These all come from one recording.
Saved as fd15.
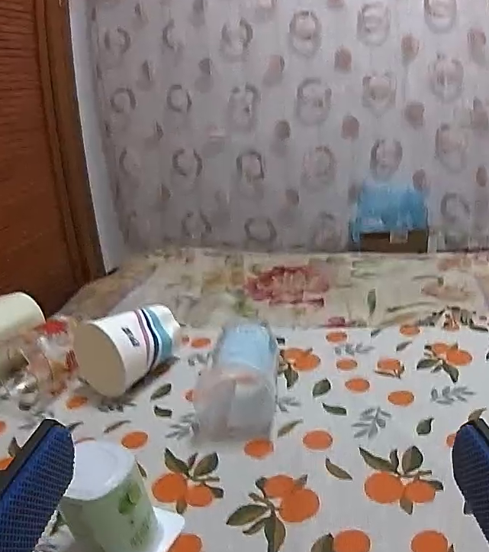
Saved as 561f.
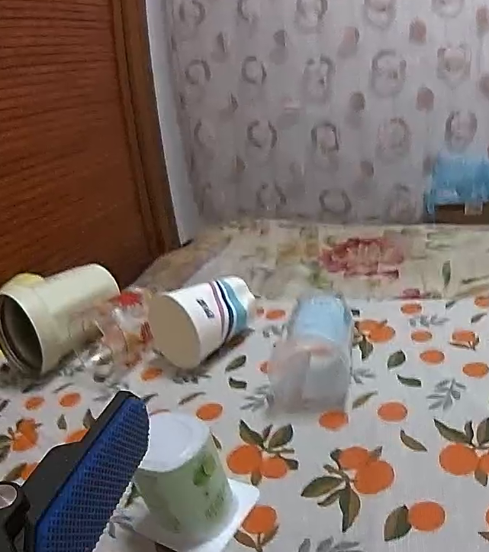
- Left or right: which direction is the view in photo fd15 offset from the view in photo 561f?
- right
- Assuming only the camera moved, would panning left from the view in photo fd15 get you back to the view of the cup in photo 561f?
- yes
